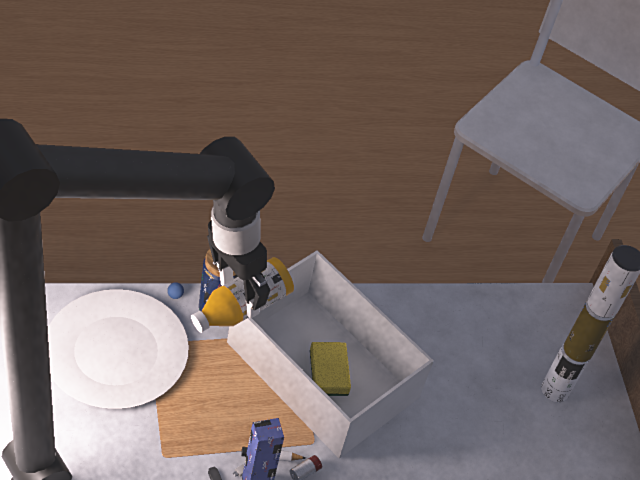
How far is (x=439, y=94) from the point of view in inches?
155.63

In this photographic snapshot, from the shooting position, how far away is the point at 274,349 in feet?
6.65

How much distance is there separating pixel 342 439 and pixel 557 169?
139.5 centimetres

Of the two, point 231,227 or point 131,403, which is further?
point 131,403

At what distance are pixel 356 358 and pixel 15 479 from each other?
66.0 cm

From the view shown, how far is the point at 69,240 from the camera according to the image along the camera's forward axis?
3344 mm

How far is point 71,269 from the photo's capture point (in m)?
3.28

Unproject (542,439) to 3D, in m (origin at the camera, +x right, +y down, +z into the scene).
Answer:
(0.396, 0.355, 2.122)

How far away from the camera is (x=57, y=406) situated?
79.67 inches

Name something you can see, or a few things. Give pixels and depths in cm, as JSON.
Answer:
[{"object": "bottle", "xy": [233, 298], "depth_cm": 178.5}, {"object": "can", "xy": [561, 377], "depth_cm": 211.6}]

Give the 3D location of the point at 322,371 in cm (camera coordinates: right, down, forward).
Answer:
(0.4, 23.3, 210.8)

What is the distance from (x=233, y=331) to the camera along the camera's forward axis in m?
2.11

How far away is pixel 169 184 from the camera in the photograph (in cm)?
146.7

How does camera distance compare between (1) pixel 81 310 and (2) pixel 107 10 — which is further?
(2) pixel 107 10

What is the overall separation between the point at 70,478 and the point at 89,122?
1987mm

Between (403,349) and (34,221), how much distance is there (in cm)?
90.3

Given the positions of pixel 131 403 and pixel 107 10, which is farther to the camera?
pixel 107 10

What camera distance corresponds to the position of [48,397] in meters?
1.65
